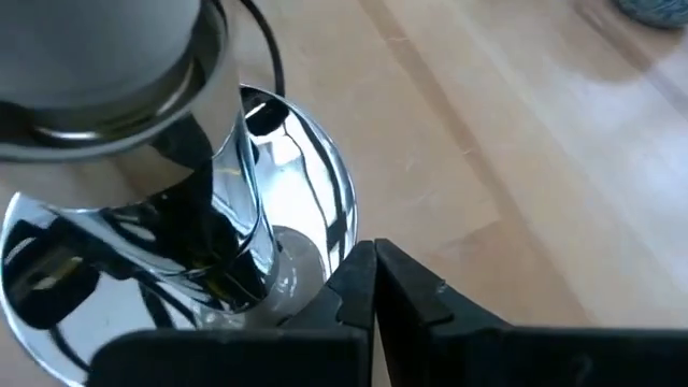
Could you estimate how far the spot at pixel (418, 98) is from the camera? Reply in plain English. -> The camera is 147 millimetres from the spot at pixel (418, 98).
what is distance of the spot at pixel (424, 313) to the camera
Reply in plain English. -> Around 62 millimetres.
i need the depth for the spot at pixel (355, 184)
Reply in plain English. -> That's 130 millimetres.
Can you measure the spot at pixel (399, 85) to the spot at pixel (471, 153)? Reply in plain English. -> Somewhere around 42 millimetres.
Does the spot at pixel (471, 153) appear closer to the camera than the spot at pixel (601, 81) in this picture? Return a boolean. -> true
